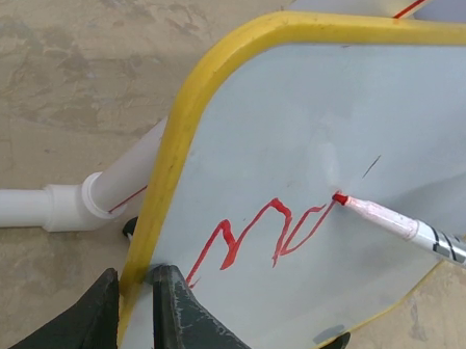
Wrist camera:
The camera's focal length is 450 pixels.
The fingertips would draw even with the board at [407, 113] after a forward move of 5 cm.
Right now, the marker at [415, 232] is 11 cm from the gripper tips.
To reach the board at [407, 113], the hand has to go right.
